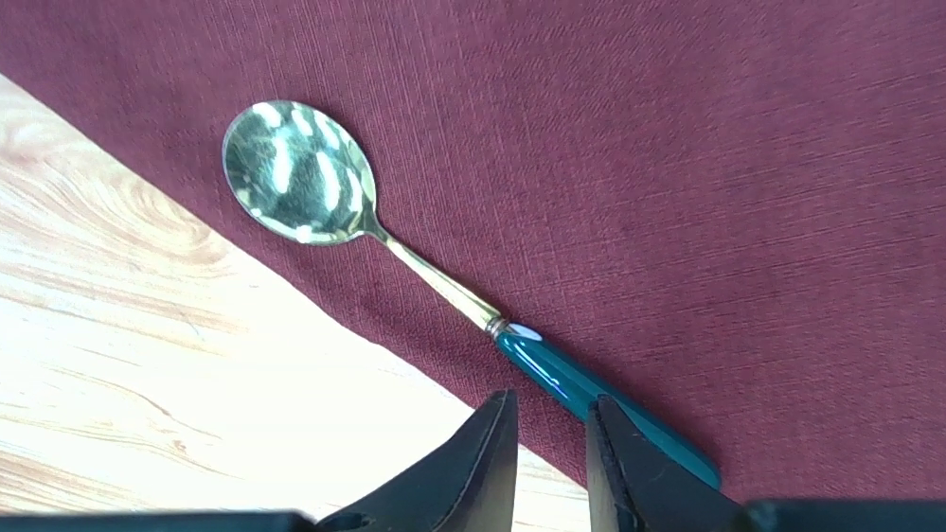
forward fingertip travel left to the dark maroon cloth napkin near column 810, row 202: 5.6 centimeters.
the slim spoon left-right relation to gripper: Left.
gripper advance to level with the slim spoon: 7.6 centimeters.
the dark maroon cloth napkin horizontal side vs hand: Right.
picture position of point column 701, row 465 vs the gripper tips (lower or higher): Lower.
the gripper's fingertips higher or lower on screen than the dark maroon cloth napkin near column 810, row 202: Lower.
